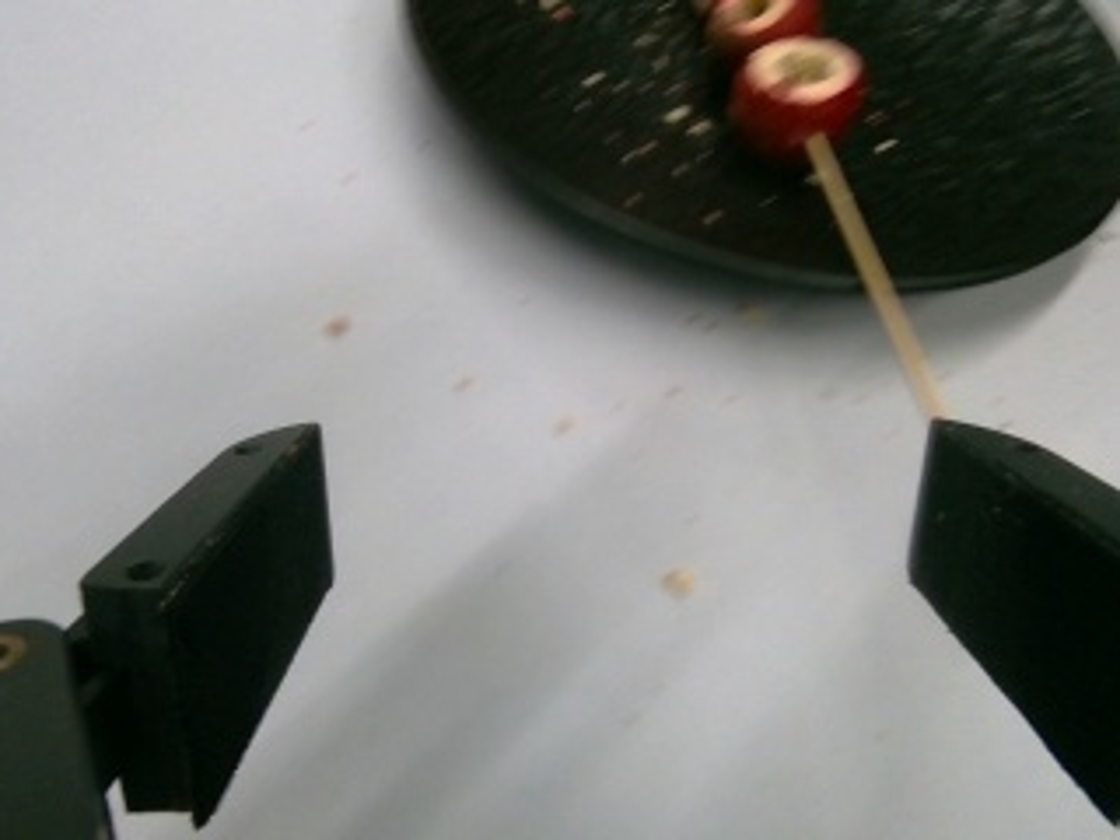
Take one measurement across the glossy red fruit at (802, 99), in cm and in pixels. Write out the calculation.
Physical span ≈ 3.2 cm
Endpoints: (733, 99), (862, 99)
Span in pixels = 862 - 733 = 129 px
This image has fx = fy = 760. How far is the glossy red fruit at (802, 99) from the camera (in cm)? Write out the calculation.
Distance = focal length * physical span / span in pixels = 760 * 3.2 / 129 = 18.9 cm
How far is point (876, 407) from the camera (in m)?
0.175
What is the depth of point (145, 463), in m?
0.152
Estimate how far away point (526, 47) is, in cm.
20.9
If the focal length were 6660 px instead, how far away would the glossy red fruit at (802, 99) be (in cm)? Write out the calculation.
Distance = focal length * physical span / span in pixels = 6660 * 3.2 / 129 = 165.2 cm
